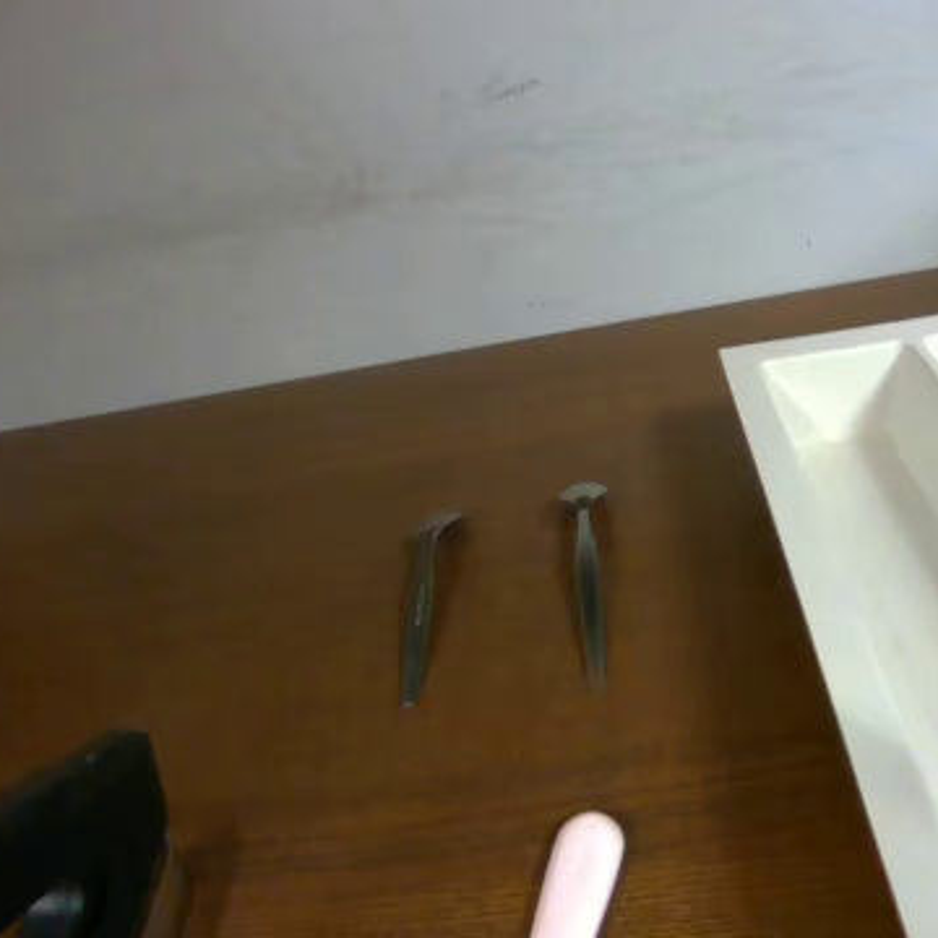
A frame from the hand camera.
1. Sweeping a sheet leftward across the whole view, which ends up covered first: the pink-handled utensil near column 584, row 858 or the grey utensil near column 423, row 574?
The pink-handled utensil.
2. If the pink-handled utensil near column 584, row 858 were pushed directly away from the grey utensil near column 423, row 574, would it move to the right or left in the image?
Right.
